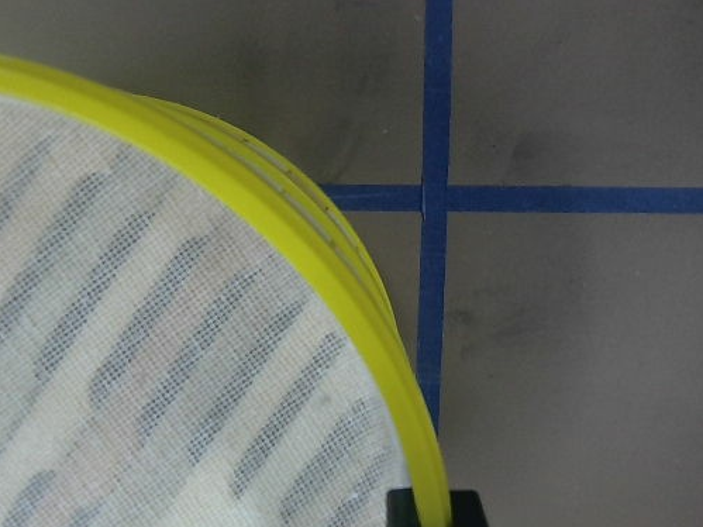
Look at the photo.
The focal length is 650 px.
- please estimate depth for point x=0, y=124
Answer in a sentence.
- Along the camera's viewing axis, point x=0, y=124 is 15.2cm out.
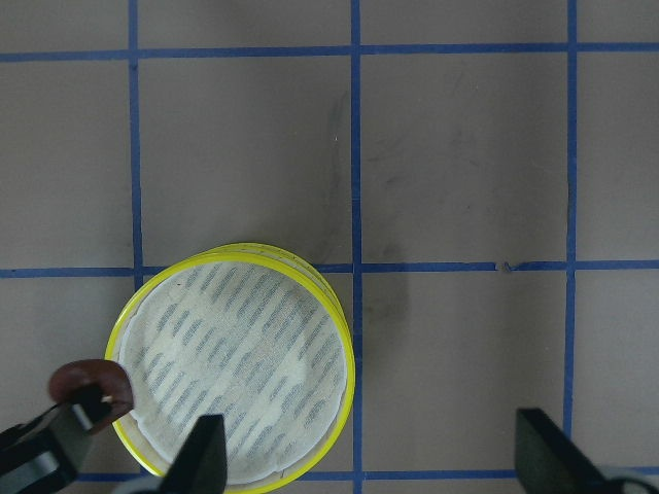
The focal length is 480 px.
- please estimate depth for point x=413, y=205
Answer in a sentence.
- Along the camera's viewing axis, point x=413, y=205 is 52.9cm out.
